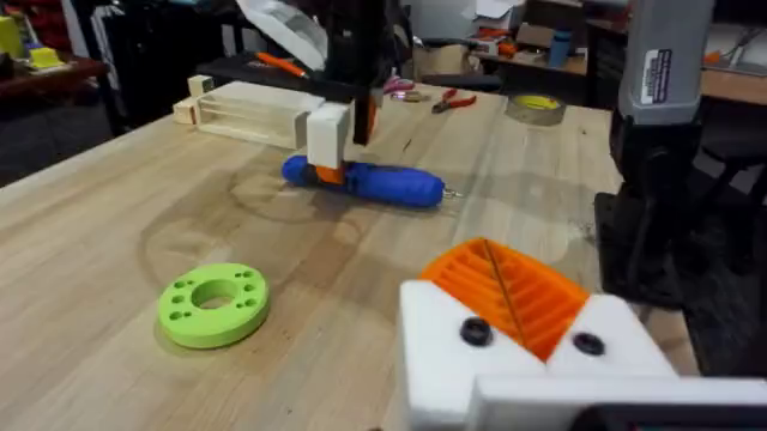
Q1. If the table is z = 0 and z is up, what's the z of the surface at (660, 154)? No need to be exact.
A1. Measured up from the table, the surface at (660, 154) is at 127 mm.

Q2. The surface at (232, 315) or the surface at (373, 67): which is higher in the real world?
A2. Of the surface at (232, 315) and the surface at (373, 67), the surface at (373, 67) is higher.

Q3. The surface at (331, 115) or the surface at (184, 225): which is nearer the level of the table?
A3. The one that's lower is the surface at (184, 225).

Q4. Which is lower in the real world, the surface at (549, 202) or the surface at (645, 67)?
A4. The one that's lower is the surface at (549, 202).

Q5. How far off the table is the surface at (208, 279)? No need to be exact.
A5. Measured up from the table, the surface at (208, 279) is at 20 mm.

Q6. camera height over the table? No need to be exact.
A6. The camera is 280 mm above the table.

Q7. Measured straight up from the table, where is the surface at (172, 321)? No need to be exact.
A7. Measured up from the table, the surface at (172, 321) is at 20 mm.

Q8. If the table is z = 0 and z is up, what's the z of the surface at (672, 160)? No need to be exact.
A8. Measured up from the table, the surface at (672, 160) is at 122 mm.

